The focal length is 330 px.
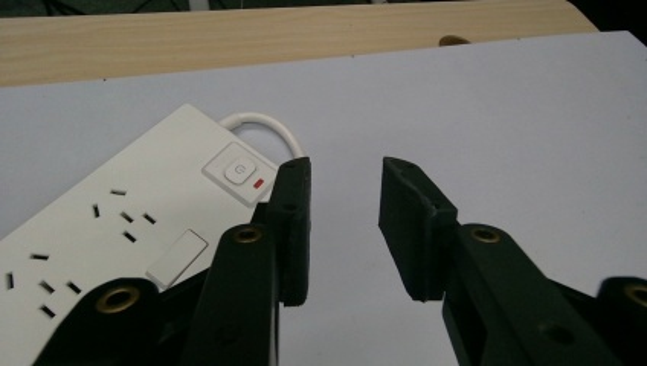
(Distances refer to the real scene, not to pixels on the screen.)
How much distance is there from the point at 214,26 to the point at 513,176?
300mm

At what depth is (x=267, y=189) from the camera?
19.3 cm

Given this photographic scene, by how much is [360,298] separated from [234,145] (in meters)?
0.120

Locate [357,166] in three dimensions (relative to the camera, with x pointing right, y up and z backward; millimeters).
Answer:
(25, 12, -243)

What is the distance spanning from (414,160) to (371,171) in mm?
38

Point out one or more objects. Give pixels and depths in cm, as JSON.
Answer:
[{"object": "flat white plastic power strip", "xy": [115, 229], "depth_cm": 16.8}]

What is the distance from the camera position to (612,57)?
0.384m

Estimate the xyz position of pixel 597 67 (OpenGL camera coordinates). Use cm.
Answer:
(30.6, 12.9, -36.7)

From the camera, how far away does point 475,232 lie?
0.250ft

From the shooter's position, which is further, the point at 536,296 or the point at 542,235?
the point at 542,235

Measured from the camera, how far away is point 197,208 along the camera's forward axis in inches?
7.15

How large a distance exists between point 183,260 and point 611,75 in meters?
0.465

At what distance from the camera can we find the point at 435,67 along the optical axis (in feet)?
1.029

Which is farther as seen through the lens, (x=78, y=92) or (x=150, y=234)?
(x=78, y=92)

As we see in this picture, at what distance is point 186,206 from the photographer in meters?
0.181

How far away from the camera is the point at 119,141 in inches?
8.59

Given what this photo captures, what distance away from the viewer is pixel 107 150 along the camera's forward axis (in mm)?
213

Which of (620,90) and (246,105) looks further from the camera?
(620,90)
